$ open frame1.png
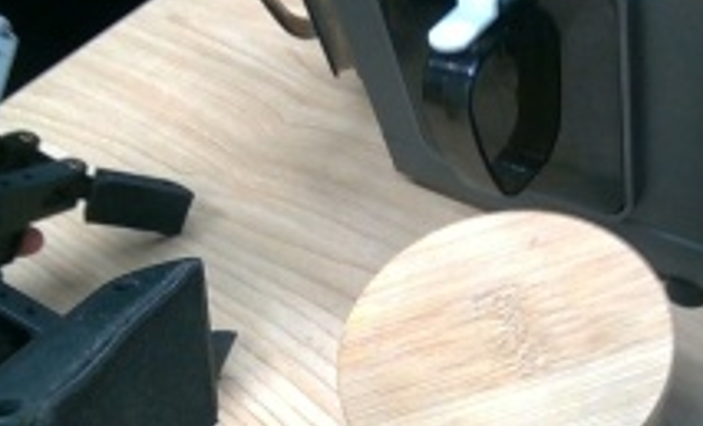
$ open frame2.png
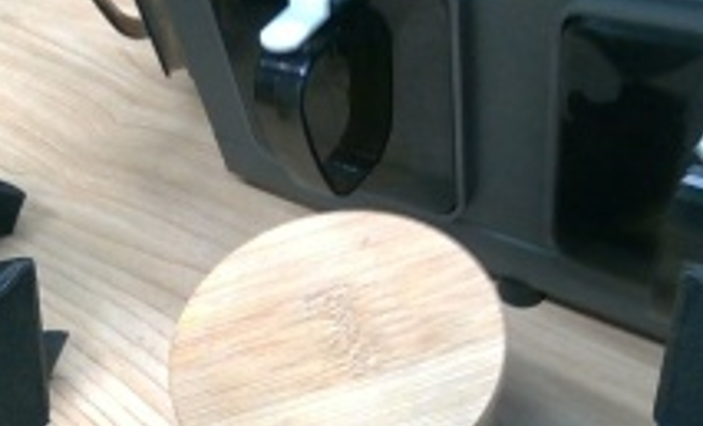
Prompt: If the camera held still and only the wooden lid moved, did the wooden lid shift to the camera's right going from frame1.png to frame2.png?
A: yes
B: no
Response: B: no

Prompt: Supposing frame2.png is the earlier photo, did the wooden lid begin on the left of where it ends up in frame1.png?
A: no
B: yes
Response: B: yes

